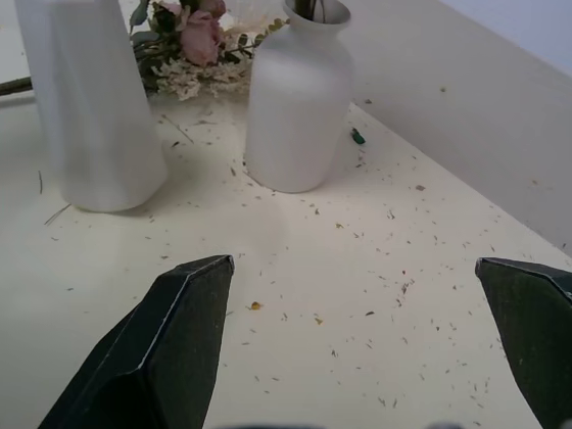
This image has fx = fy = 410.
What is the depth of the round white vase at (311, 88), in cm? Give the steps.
Actual span ≈ 7.5 cm
Edge pixels: (251, 84), (353, 92)
Apparent span = √((353 − 251)² + (92 − 84)²) = 102 px
Depth = focal length × actual span ÷ apparent span = 410 × 7.5 ÷ 102 = 30.1 cm
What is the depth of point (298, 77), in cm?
27.1
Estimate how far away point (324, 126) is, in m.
0.30
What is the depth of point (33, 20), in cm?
20.0
